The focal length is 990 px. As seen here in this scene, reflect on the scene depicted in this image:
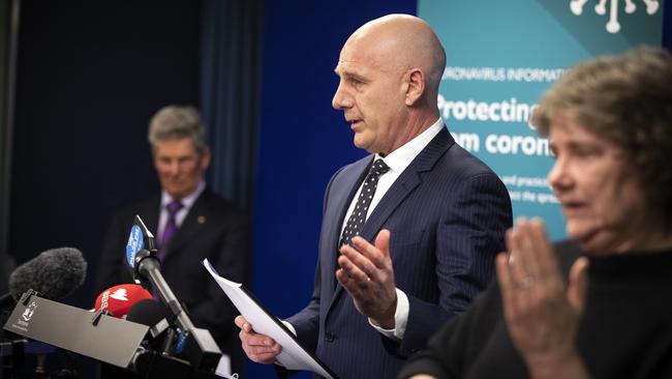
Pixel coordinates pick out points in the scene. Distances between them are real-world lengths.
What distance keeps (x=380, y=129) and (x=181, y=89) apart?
11.1 feet

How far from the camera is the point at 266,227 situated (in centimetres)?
556

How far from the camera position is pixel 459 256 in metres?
2.57

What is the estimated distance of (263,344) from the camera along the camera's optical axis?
2570 mm

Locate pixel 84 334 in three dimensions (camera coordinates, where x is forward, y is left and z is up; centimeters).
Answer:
(211, 54, -31)

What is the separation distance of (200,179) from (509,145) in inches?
70.5

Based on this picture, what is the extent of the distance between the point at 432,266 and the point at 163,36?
12.3 ft

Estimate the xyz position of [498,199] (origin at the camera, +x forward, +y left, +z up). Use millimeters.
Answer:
(2688, -442, -27)

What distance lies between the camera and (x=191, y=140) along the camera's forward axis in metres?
5.22

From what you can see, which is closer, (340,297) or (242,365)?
(340,297)

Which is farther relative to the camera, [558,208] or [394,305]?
[558,208]

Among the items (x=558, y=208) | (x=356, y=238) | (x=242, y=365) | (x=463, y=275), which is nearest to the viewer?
(x=356, y=238)

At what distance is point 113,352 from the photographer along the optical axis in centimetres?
201

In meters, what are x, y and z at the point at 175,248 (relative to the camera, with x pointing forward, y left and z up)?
(4.97, 0.81, -0.29)

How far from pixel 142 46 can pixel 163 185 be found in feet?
3.82

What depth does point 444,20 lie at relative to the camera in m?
4.44

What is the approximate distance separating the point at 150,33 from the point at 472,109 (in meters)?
2.47

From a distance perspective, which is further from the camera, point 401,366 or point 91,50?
point 91,50

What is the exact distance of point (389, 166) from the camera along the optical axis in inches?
113

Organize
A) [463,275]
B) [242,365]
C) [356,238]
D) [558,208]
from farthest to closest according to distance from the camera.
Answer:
[242,365], [558,208], [463,275], [356,238]

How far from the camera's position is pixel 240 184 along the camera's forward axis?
19.2ft

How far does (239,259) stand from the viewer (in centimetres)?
497

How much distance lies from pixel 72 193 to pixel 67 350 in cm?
387
